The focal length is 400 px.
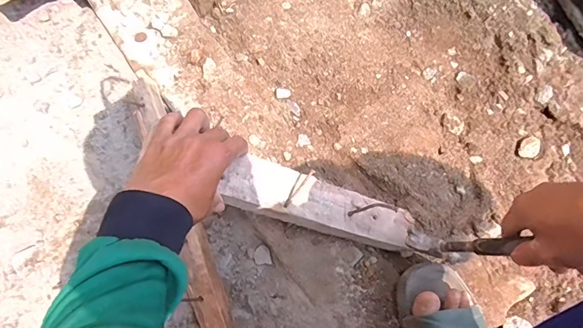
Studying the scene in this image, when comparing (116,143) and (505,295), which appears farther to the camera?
(116,143)

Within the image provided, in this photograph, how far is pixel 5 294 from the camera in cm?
54.3

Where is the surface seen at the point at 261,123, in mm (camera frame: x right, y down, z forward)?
(-47, -63, 621)

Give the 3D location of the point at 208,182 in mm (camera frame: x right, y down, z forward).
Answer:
(-76, 17, 366)

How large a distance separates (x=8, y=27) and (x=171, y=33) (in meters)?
0.304

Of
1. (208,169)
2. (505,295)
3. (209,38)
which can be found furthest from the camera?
(209,38)

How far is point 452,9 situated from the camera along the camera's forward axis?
683mm

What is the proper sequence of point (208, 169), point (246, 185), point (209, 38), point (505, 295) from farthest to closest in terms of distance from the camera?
point (209, 38) > point (505, 295) > point (246, 185) > point (208, 169)

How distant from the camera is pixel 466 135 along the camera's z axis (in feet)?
2.146

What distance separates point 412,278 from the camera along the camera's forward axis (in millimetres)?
543

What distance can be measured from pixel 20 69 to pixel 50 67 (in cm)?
4.6

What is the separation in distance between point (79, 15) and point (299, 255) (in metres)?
0.549

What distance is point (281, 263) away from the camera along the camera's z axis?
0.584 m

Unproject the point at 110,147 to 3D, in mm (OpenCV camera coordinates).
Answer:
(-301, -27, 664)

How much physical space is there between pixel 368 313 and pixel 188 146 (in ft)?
1.165

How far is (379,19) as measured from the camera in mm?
713

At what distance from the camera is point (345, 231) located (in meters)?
0.522

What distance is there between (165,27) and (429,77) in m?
0.445

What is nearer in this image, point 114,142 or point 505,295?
point 505,295

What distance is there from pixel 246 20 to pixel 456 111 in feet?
1.271

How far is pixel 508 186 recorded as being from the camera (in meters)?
0.632

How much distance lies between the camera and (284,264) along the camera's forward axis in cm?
57.6

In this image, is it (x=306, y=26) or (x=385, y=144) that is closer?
(x=385, y=144)
